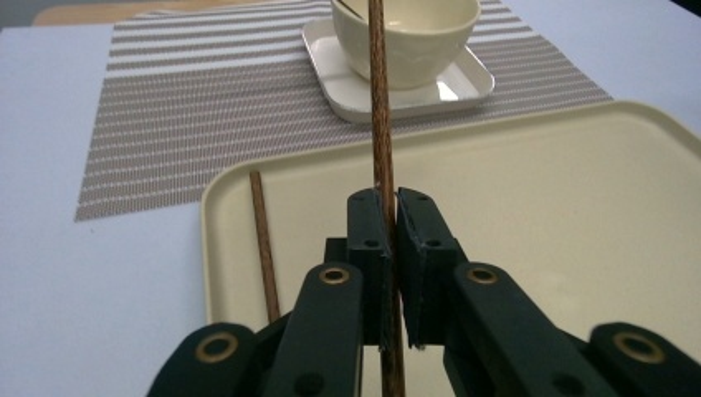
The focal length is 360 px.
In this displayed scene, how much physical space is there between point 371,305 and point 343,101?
24.5 centimetres

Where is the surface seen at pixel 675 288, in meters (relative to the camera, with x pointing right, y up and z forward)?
(0.195, -0.054, 0.214)

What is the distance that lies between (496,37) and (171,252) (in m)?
0.390

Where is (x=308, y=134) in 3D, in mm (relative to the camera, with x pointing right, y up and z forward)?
(-33, 49, 277)

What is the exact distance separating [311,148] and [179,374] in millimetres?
226

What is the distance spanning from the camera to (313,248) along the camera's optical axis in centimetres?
21.3

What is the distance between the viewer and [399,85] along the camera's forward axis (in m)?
0.300

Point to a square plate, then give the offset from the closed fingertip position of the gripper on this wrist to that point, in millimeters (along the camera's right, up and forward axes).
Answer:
(348, 95), offset (-12, 96, 195)

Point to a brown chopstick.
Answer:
(381, 106)

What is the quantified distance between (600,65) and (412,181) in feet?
0.935

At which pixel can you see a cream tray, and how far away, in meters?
(538,205), 0.247 meters

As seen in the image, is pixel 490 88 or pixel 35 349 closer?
pixel 35 349

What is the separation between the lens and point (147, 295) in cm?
19.1

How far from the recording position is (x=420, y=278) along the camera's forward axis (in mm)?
78

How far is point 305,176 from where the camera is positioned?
0.810 ft

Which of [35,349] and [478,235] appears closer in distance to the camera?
[35,349]

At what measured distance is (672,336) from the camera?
196 mm

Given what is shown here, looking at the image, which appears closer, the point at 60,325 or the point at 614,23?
the point at 60,325

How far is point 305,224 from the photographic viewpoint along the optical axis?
0.733ft

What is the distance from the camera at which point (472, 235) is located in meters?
0.227

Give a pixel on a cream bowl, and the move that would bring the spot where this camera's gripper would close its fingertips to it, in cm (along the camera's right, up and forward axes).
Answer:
(414, 42), offset (3.5, 11.9, 14.2)
